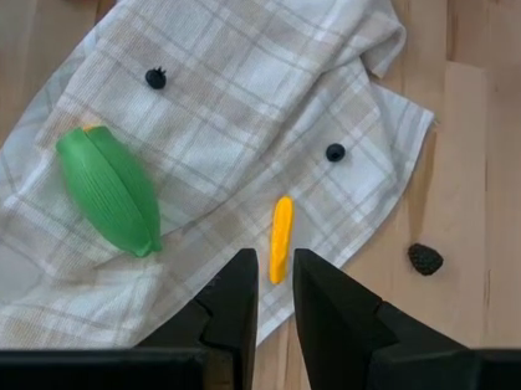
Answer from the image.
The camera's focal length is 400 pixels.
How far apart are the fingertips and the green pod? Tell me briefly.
Distance from the fingertips to the green pod: 0.162 metres.
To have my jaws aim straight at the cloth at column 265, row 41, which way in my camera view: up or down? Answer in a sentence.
To line up on the cloth at column 265, row 41, the camera view shows the gripper should go up.
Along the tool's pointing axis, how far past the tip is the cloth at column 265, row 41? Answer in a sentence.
Along where the gripper points, the separation between its tips and the cloth at column 265, row 41 is 0.248 metres.
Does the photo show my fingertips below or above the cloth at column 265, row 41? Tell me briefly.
In the photo, the fingertips are below the cloth at column 265, row 41.
